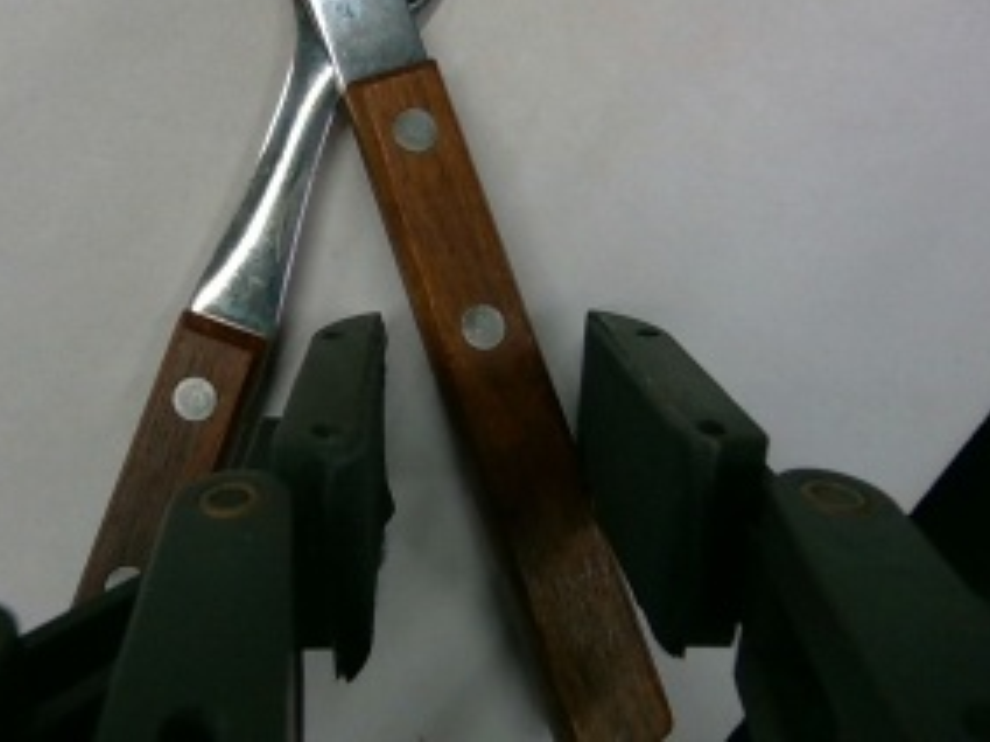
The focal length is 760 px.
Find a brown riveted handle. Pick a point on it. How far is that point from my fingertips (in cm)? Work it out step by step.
Where the fingertips would meet: at (487, 373), depth: about 11.4 cm
Brown riveted handle: at (425, 183), depth: about 10.1 cm
Ahead = object depth - fingertip depth = 10.1 - 11.4 = -1.3 cm
Right of the fingertips: about -0.9 cm
Down from the fingertips: about -2.6 cm
Straight-line distance = sqrt(ahead^2 + right^2 + down^2) = sqrt((-1.3)^2 + (-0.9)^2 + (-2.6)^2) = 3.0 cm
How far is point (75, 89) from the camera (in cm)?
11.1
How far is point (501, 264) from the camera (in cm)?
10.2
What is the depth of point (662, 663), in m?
0.107
